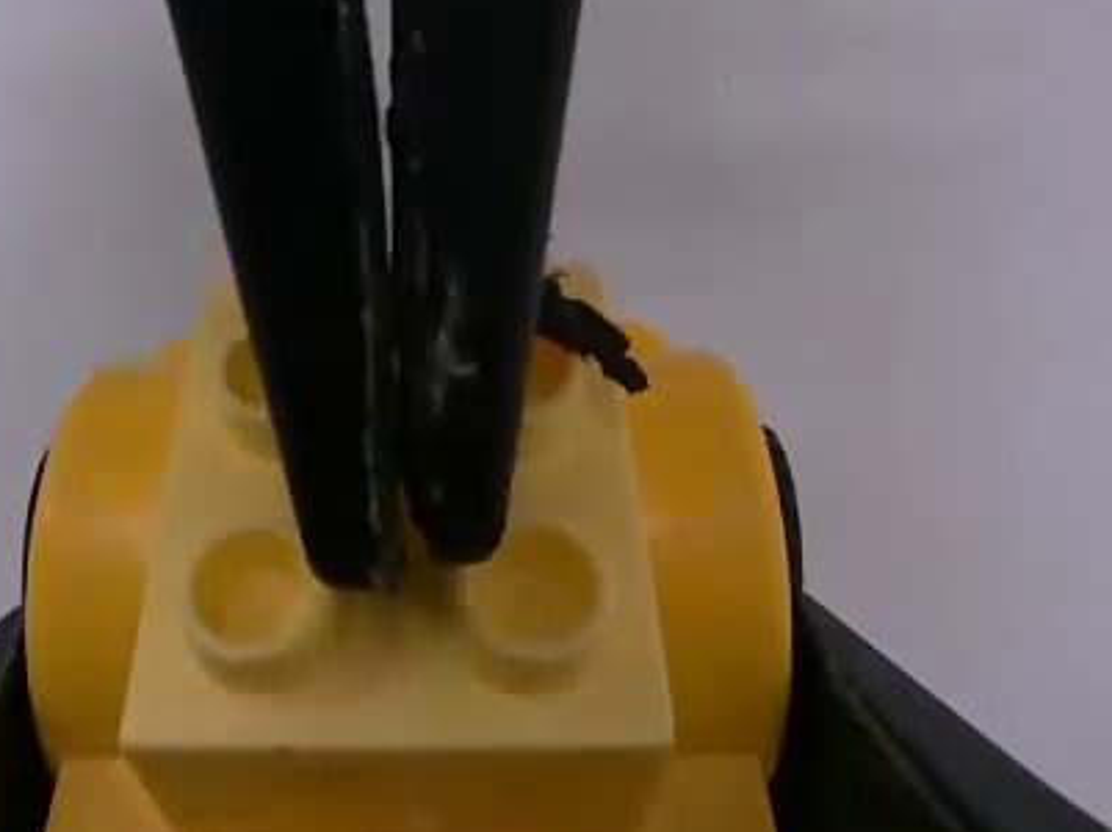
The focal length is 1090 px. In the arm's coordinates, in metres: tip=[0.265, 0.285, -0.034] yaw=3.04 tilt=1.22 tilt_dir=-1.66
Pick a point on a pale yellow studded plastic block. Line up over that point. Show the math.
Pale yellow studded plastic block: pixel (408, 711)
Spot straight below the gripper: (415, 661)
Offset right in the image ≈ 0.001 m
Offset up in the image ≈ -0.016 m
Image right, in the arm's axes = (cos(yaw), sin(yaw)) = (cos(3.04), sin(3.04)) = (-0.995, 0.101)
Image up, in the arm's axes = (-sin(yaw), cos(yaw)) = (-0.101, -0.995)
Move = offset right × image right + offset up × image up = 0.001 × (-0.995, 0.101) + (-0.016) × (-0.101, -0.995) = (0.001, 0.016) m
New position = tip + move = (0.265, 0.285) + (0.001, 0.016) = (0.266, 0.301) m
Distance to move = √(0.001² + 0.016²) = 0.016 m
Lined up before the move (within 0.02 m)? 0.016 < 0.02, so yes
